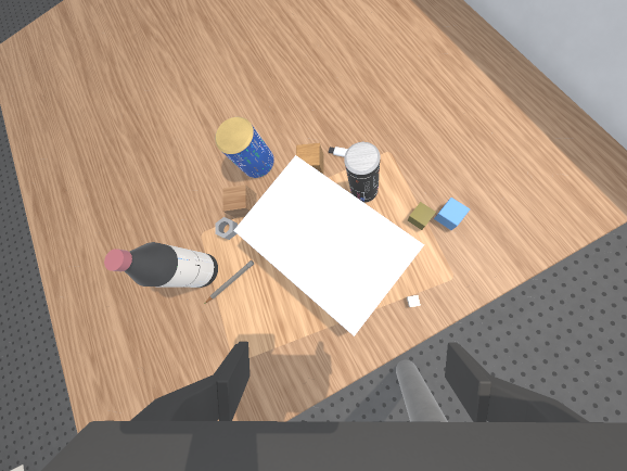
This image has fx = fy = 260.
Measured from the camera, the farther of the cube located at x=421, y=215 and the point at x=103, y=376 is the point at x=103, y=376.
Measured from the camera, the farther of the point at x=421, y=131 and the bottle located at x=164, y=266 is the point at x=421, y=131.
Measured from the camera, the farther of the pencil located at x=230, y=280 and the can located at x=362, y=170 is the pencil.
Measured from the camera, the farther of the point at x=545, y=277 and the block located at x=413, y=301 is the point at x=545, y=277.
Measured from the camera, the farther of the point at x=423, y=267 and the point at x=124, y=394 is the point at x=124, y=394.
